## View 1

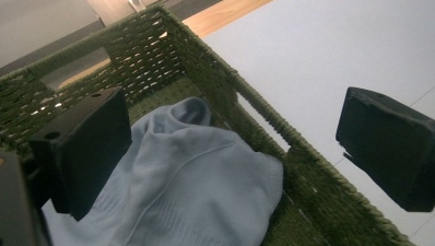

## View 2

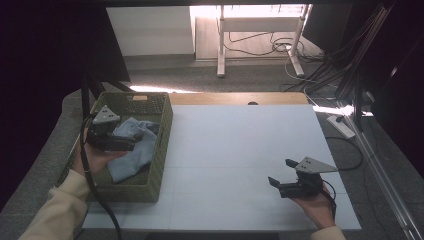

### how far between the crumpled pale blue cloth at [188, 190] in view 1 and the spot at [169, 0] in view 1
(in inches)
68.9 in

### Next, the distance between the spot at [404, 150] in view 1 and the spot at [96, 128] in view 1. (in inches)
3.6 in

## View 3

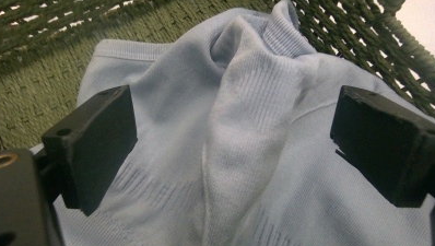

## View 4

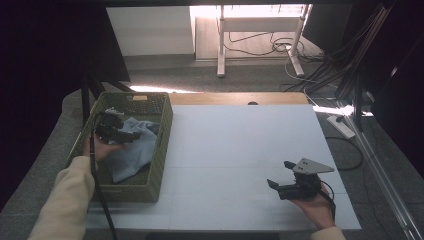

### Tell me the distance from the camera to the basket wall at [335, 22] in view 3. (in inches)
6.3 in

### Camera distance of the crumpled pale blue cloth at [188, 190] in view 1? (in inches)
9.4 in

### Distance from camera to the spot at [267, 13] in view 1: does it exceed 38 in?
Nope

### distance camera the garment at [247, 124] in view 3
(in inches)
3.6 in

